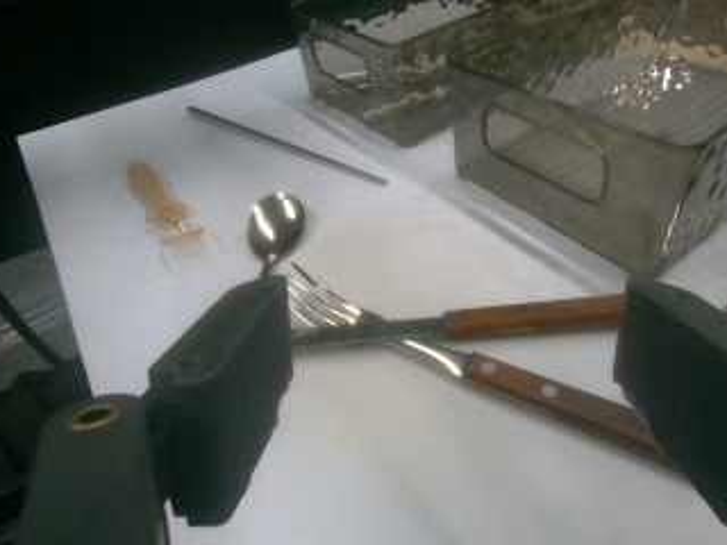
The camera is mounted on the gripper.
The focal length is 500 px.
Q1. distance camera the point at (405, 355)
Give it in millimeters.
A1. 230mm

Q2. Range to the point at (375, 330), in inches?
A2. 9.3in

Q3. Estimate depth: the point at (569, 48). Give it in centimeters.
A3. 33.6cm

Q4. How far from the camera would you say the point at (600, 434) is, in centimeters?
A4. 18.0cm

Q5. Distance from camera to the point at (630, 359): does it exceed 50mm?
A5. Yes

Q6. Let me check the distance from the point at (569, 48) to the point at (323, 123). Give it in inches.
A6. 7.8in

